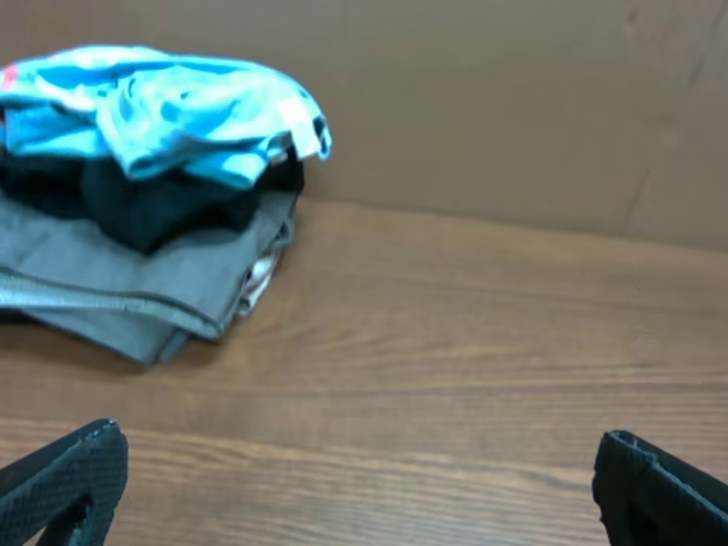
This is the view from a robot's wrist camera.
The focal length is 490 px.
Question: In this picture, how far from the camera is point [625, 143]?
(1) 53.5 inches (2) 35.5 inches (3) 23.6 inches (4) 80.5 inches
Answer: (3)

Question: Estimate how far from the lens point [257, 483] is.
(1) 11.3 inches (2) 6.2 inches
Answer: (1)

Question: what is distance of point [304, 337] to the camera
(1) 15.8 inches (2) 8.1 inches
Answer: (1)

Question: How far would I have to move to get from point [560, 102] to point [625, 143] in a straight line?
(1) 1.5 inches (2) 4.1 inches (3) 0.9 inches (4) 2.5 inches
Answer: (2)

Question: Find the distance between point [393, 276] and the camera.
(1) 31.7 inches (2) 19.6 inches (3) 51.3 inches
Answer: (2)

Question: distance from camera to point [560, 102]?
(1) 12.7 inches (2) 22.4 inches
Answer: (2)

